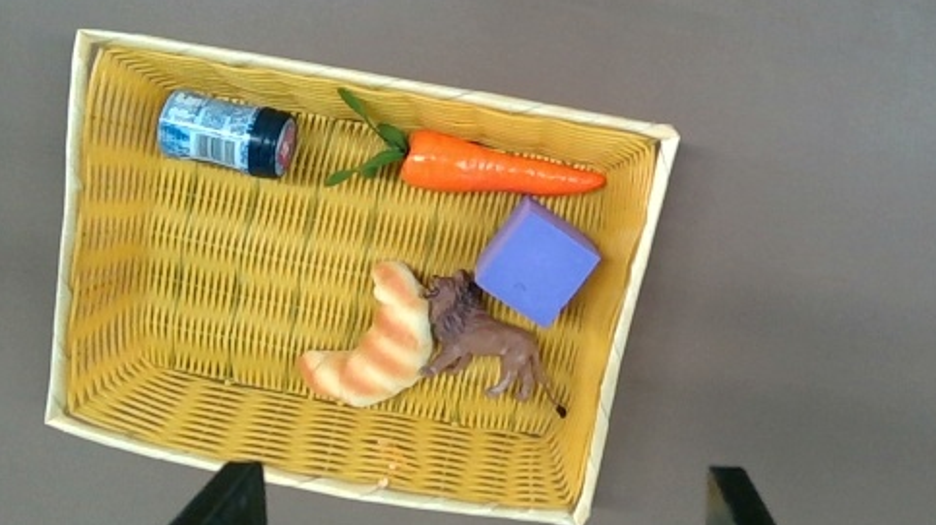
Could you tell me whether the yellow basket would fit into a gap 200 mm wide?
No.
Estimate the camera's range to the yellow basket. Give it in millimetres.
550
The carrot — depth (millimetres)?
530
